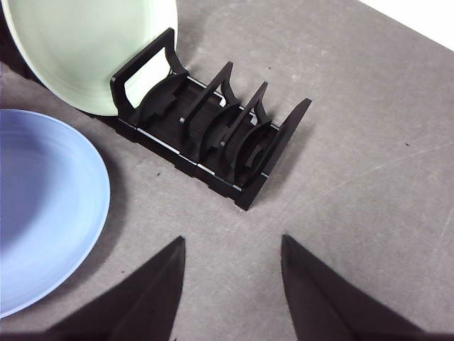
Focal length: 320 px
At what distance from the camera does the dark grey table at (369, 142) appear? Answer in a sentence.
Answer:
Its depth is about 43.7 cm.
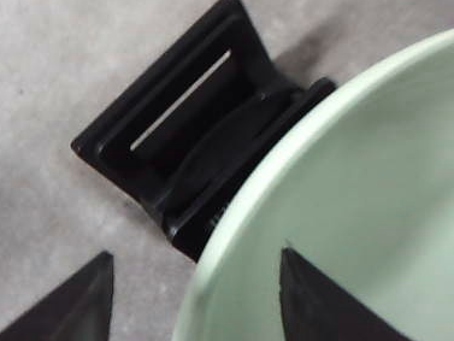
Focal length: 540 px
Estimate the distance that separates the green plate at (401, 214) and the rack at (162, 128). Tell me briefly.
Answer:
Approximately 14.7 cm.
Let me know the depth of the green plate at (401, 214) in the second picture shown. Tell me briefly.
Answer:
Approximately 17.8 cm.
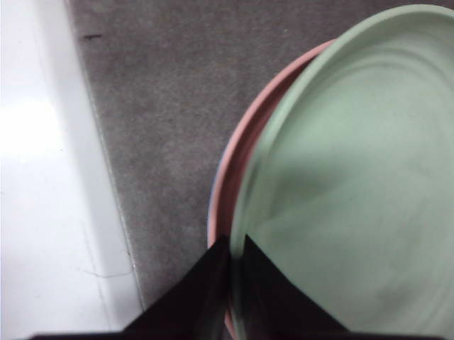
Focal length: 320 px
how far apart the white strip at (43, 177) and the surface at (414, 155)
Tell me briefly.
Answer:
Around 18.8 cm.
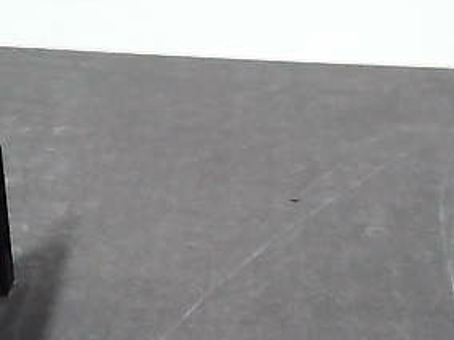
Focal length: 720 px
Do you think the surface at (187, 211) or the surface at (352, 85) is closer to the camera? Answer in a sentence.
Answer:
The surface at (187, 211) is closer.
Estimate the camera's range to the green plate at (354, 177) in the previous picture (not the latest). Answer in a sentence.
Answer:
The camera is 16.0 cm from the green plate at (354, 177) in the previous picture (not the latest).
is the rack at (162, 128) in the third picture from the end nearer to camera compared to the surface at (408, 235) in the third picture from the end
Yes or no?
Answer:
No
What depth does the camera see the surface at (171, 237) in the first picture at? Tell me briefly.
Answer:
31.9 cm, roughly.
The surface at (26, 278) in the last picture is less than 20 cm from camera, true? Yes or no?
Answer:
No
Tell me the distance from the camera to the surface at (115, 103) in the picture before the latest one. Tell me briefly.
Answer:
Roughly 16.1 cm from the viewpoint.
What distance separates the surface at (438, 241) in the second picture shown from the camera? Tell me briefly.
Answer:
Estimated at 19.3 cm.
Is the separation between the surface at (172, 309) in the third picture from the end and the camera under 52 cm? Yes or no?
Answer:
Yes
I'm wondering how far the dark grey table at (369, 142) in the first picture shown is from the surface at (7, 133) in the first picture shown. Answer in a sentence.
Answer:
It's about 42.7 cm.
